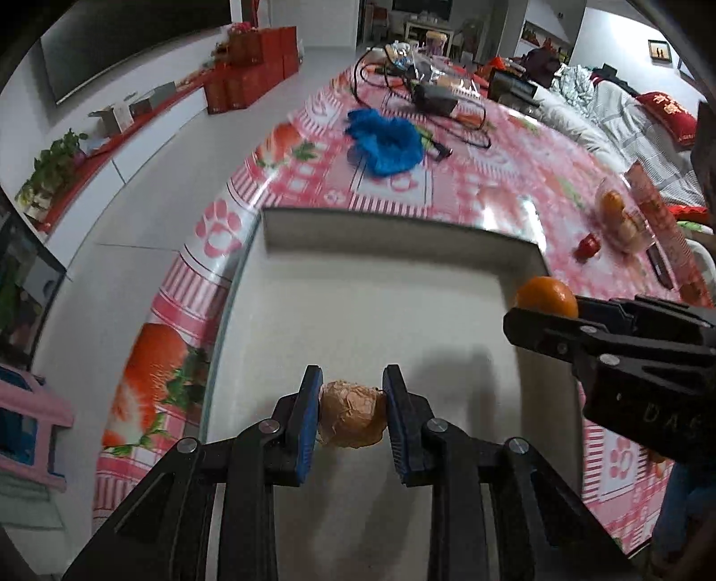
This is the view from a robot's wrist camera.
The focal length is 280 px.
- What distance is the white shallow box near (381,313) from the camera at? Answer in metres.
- 0.17 metres from the camera.
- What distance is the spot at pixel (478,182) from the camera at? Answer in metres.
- 0.26 metres from the camera.
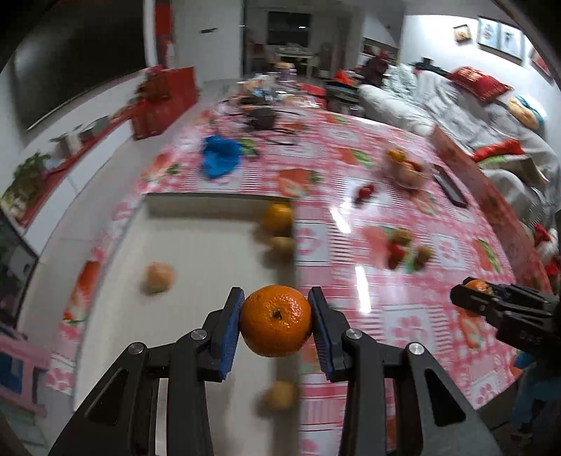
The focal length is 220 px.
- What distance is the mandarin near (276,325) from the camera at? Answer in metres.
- 0.09 metres from the camera.
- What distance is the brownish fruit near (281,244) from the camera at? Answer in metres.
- 0.23 metres from the camera.
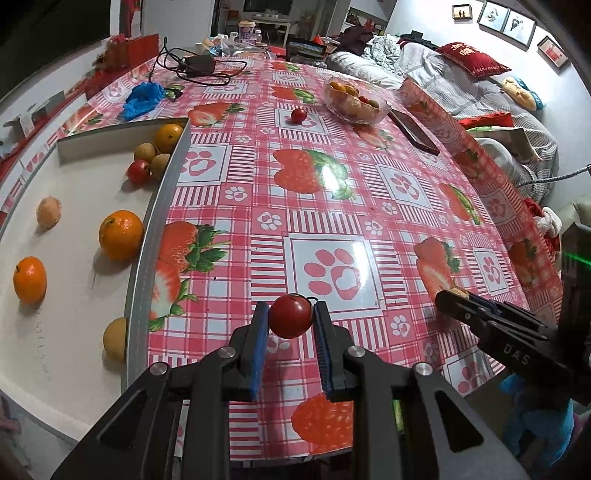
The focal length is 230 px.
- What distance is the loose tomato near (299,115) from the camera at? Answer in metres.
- 0.27 metres from the camera.
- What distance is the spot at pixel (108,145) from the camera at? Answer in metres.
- 0.18 metres from the camera.
